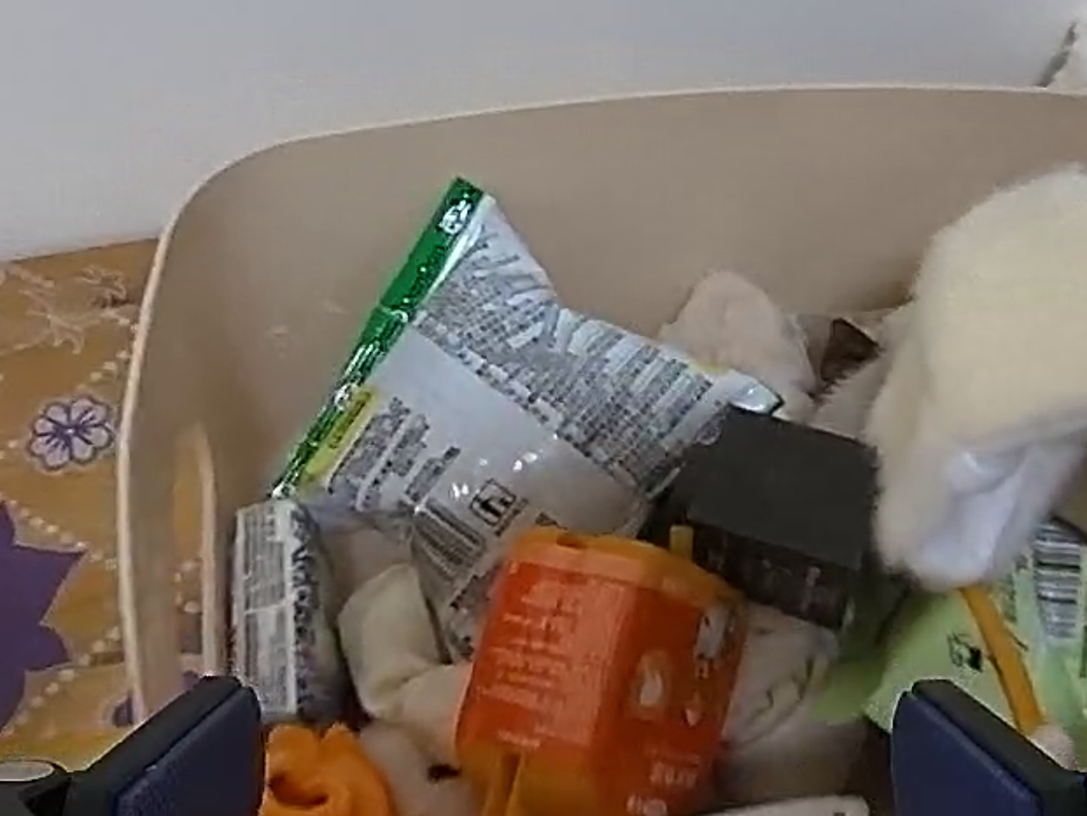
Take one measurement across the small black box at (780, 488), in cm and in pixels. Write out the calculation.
Actual span ≈ 4.2 cm
Opposite edges: (742, 592), (804, 426)
Span in the image = sqrt((804 - 742)^2 + (592 - 426)^2) = 177 px
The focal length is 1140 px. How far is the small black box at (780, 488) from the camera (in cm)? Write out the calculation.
Distance = focal length * actual span / span in the image = 1140 * 4.2 / 177 = 27.1 cm
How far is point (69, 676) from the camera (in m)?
0.299
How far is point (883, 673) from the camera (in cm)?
26.3
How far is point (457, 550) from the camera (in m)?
0.273
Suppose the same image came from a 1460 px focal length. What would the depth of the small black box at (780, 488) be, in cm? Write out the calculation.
Distance = focal length * actual span / span in the image = 1460 * 4.2 / 177 = 34.6 cm
